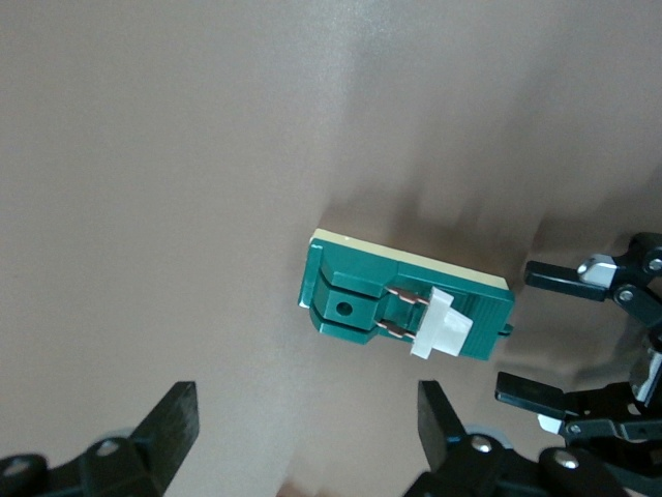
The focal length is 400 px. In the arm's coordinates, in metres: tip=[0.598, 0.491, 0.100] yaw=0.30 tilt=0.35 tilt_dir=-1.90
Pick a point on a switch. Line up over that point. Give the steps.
Switch: at (357, 285)
Spot straight below the gripper: (334, 320)
Gap right in the image ≈ 0.012 m
Gap up in the image ≈ 0.022 m
Image right, in the arm's axes = (cos(yaw), sin(yaw)) = (cos(0.30), sin(0.30)) = (0.955, 0.296)
Image up, in the arm's axes = (-sin(yaw), cos(yaw)) = (-0.296, 0.955)
Move = gap right × image right + gap up × image up = 0.012 × (0.955, 0.296) + 0.022 × (-0.296, 0.955) = (0.005, 0.025) m
Target = tip + move = (0.598, 0.491) + (0.005, 0.025) = (0.603, 0.516) m
Distance to move = √(0.005² + 0.025²) = 0.025 m
Lined up to begin with (within 0.02 m)? 0.025 ≥ 0.02, so no
